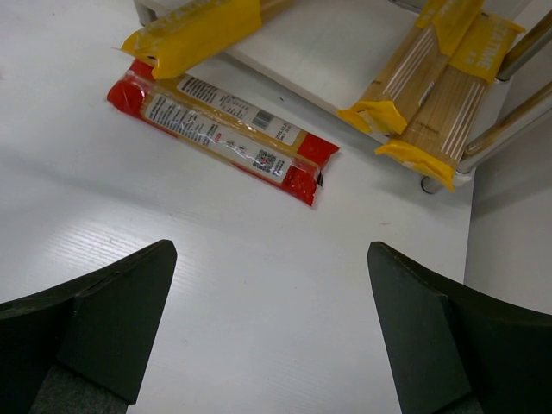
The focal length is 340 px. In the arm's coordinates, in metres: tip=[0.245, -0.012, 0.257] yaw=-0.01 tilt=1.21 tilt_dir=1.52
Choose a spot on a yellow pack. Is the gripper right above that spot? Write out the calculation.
Yellow pack: at (200, 29)
Spot straight below the gripper: (253, 293)
Gap right in the picture ≈ -0.071 m
Gap up in the picture ≈ 0.267 m
Picture right, in the arm's axes = (cos(yaw), sin(yaw)) = (cos(-0.01), sin(-0.01)) = (1.000, -0.010)
Picture up, in the arm's axes = (-sin(yaw), cos(yaw)) = (0.010, 1.000)
Move = gap right × picture right + gap up × picture up = -0.071 × (1.000, -0.010) + 0.267 × (0.010, 1.000) = (-0.068, 0.268) m
Target = tip + move = (0.245, -0.012) + (-0.068, 0.268) = (0.177, 0.256) m
Distance to move = √((-0.068)² + 0.268²) = 0.276 m
Lined up (within 0.02 m)? 0.276 ≥ 0.02, so no
